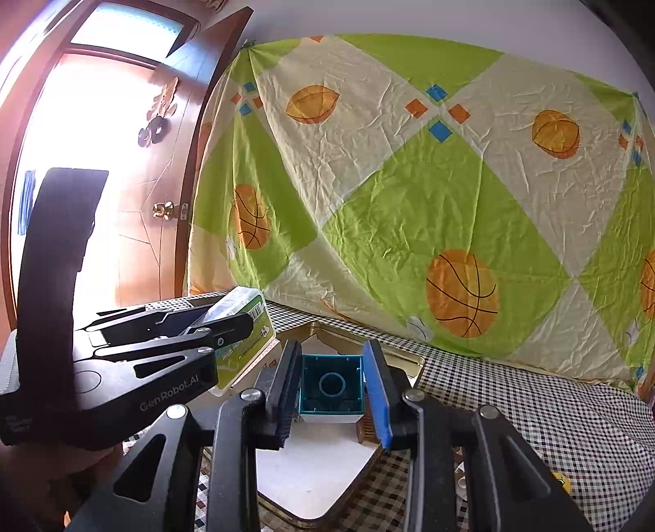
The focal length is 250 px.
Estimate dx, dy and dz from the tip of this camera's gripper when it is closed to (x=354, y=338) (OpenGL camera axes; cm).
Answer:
(3.7, -5.3, -26.2)

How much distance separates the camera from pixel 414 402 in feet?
0.227

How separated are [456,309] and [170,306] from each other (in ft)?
1.928

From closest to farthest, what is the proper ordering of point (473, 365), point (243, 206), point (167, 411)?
point (167, 411), point (473, 365), point (243, 206)

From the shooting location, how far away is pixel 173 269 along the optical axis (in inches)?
28.37

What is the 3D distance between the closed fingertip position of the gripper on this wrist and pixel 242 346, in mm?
81

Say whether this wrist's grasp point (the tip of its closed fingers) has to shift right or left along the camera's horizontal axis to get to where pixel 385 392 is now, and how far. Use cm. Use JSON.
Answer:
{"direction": "right", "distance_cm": 1.7}

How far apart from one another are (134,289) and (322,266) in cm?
94.5

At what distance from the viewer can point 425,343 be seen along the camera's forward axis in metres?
0.487

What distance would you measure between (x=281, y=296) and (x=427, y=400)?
54.7 cm

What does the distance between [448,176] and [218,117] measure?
66.5 centimetres

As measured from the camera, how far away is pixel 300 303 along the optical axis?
59.0cm

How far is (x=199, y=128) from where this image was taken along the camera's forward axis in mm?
618

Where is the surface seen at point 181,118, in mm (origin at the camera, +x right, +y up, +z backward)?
(-540, 592, -648)

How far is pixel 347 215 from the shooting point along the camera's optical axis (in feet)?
1.620

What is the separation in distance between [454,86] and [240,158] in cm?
55.5

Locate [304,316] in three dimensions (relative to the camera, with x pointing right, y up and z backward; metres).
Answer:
(-0.058, -0.079, -0.564)

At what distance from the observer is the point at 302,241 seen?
0.566 m

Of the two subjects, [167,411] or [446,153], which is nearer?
[167,411]

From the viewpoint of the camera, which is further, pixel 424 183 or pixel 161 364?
pixel 424 183

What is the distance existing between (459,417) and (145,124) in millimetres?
1364

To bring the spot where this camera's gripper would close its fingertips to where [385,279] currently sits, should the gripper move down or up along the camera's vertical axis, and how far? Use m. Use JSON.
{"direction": "up", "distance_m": 0.041}

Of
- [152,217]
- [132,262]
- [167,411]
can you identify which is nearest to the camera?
[167,411]

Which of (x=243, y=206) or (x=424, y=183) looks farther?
(x=243, y=206)

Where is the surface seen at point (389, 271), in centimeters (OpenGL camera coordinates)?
(11.4, 2.0, -47.7)

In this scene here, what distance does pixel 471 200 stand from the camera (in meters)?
0.391

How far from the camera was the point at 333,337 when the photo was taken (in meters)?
0.407
